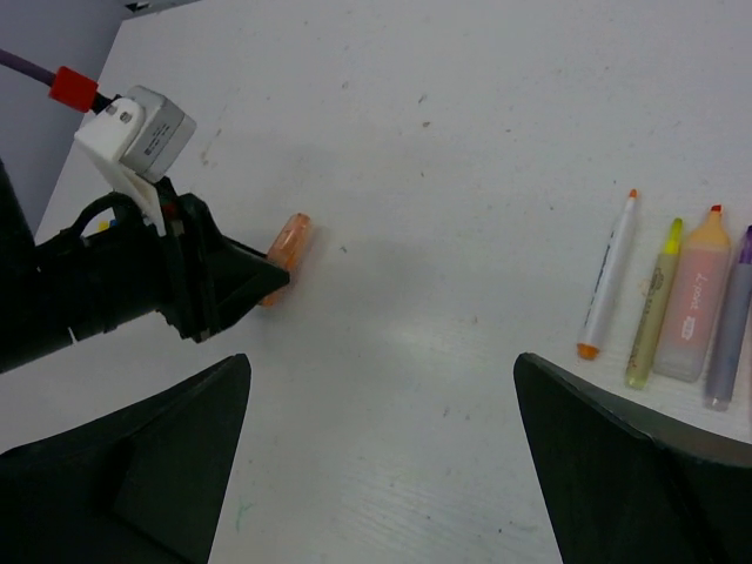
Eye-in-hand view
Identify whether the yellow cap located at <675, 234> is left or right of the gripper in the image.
right

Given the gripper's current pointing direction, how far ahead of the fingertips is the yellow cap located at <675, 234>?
approximately 119 millimetres

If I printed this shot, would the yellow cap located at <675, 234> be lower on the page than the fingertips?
no

